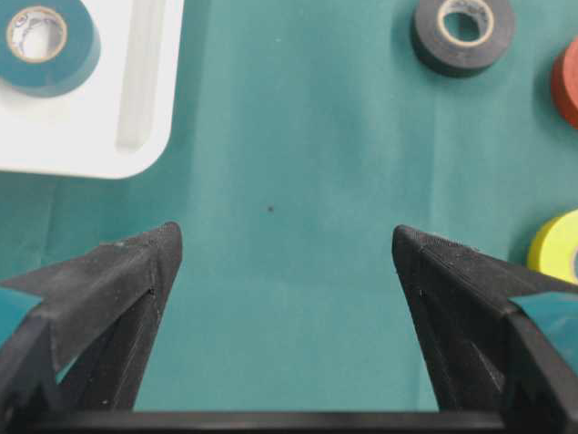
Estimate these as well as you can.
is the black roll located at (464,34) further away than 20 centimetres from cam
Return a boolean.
true
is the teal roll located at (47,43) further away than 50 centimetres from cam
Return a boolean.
false
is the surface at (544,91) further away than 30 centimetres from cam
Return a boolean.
true
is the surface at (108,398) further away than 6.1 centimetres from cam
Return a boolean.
true
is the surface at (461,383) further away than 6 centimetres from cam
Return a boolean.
true
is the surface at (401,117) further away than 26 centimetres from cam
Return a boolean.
true
